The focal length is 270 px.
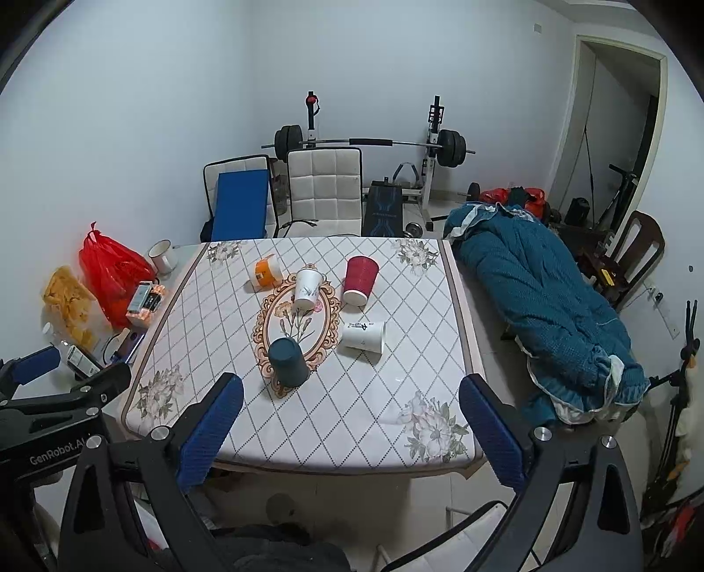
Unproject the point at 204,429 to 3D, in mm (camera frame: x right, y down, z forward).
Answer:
(-54, 48, 82)

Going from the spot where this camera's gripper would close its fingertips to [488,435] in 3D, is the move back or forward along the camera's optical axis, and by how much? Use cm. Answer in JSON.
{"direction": "back", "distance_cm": 4.0}

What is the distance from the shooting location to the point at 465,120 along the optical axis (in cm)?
184.5

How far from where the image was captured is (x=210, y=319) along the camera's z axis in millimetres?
672

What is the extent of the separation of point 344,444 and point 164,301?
666mm

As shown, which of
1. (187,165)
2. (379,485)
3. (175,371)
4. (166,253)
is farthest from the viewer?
(187,165)

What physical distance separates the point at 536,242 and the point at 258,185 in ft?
5.494

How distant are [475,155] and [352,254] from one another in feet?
6.936

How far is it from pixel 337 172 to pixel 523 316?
119.2 centimetres

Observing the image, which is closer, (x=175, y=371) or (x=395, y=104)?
(x=175, y=371)

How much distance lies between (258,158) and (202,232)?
20.52 inches

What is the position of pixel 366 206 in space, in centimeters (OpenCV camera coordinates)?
(13.5, -73.0, 205.8)

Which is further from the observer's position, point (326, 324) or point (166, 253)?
point (166, 253)

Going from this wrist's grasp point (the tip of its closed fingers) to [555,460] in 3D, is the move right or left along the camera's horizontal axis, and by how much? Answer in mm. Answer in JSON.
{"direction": "right", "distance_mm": 66}

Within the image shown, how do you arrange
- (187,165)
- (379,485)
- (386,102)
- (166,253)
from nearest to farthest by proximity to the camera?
(166,253) < (379,485) < (187,165) < (386,102)

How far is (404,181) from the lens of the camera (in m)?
2.375

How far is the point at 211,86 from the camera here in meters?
1.050

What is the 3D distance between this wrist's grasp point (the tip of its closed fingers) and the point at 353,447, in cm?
41.7

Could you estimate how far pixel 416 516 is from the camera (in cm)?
85.0

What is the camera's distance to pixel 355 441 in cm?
47.1

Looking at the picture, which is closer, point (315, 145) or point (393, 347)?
point (393, 347)

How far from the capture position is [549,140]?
1.812 m

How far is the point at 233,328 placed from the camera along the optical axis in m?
0.653

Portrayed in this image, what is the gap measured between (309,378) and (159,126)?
1.216 m

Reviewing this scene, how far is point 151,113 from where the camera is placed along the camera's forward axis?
27.62 inches

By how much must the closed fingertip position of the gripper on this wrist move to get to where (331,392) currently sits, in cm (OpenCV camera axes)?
(-3.9, 15.9, 41.5)

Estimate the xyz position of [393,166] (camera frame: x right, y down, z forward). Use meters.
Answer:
(0.401, -1.221, 2.271)
